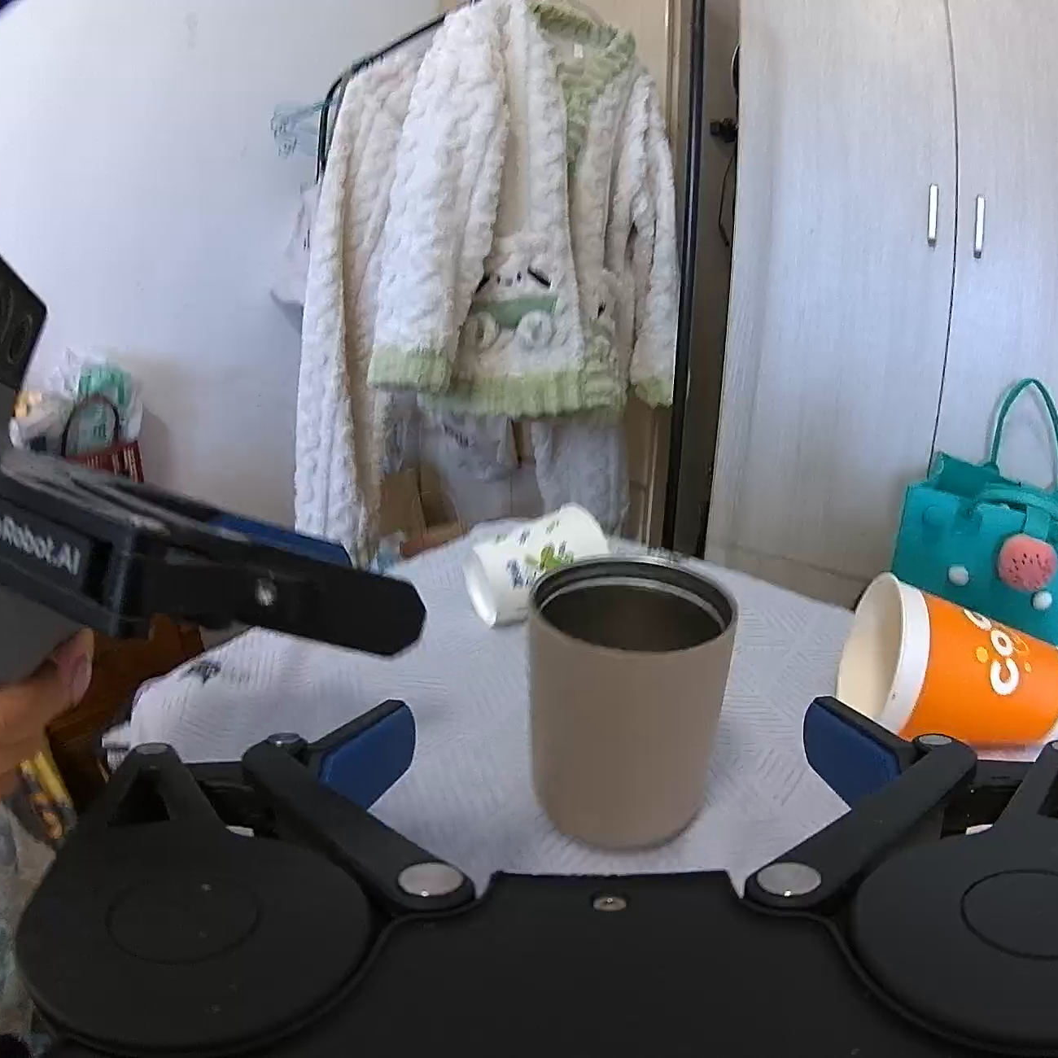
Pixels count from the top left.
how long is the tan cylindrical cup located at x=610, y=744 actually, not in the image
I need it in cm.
11.5
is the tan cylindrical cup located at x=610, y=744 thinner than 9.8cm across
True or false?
True.
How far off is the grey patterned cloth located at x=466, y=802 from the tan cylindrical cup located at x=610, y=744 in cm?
8.9
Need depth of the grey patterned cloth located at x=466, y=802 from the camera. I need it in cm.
24.5
